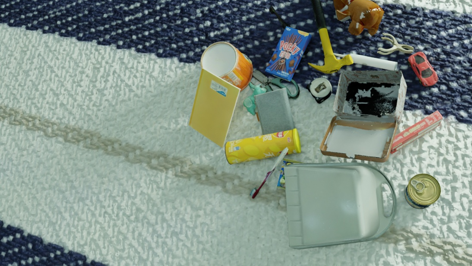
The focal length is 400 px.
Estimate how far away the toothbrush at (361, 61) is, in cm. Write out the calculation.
Edge pixels: (333, 54), (397, 66)
Actual span across the view ≈ 19.3 cm
Span in the image = sqrt((397 - 333)^2 + (66 - 54)^2) = 65 px
Distance from the camera = focal length * actual span / span in the image = 400 * 19.3 / 65 = 118.8 cm
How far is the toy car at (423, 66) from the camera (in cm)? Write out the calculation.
Edge pixels: (413, 53), (432, 85)
Actual span across the view ≈ 10.5 cm
Span in the image = sqrt((432 - 413)^2 + (85 - 53)^2) = 37 px
Distance from the camera = focal length * actual span / span in the image = 400 * 10.5 / 37 = 113.5 cm
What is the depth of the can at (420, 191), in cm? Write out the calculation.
Edge pixels: (404, 191), (440, 191)
Actual span across the view ≈ 9.0 cm
Span in the image = 440 - 404 = 36 px
Distance from the camera = focal length * actual span / span in the image = 400 * 9.0 / 36 = 100.0 cm
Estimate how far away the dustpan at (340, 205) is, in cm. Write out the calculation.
Edge pixels: (286, 203), (396, 203)
Actual span across the view ≈ 29.2 cm
Span in the image = 396 - 286 = 110 px
Distance from the camera = focal length * actual span / span in the image = 400 * 29.2 / 110 = 106.2 cm
